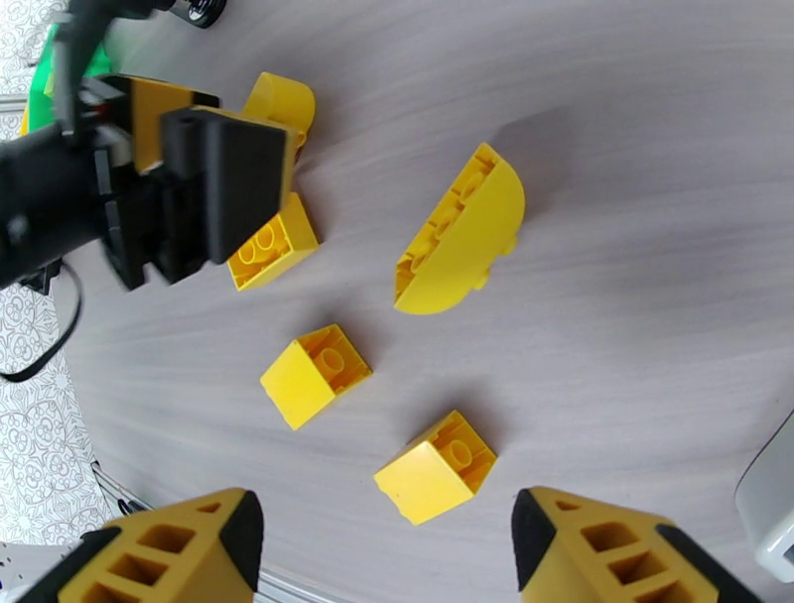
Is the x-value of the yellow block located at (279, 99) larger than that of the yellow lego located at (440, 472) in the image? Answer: No.
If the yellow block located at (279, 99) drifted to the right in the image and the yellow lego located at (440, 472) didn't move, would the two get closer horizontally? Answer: Yes.
